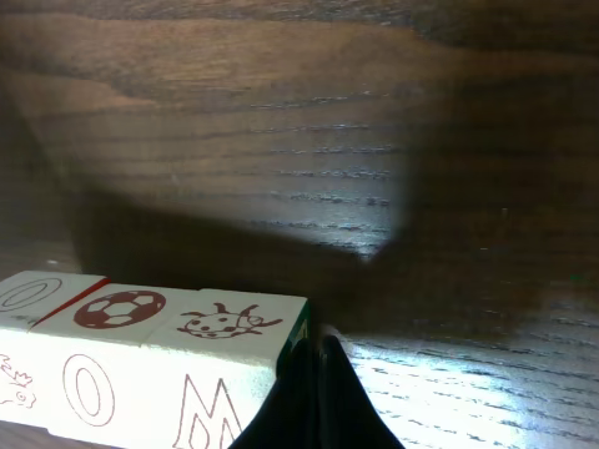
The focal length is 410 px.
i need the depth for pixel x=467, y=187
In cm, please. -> Approximately 8.3 cm
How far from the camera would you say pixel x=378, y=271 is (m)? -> Approximately 0.096 m
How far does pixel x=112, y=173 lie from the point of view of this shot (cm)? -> Approximately 12.5 cm
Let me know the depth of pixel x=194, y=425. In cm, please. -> Approximately 8.9 cm
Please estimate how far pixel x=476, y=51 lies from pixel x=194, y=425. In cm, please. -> Approximately 9.7 cm
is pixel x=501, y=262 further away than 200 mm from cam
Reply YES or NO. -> NO
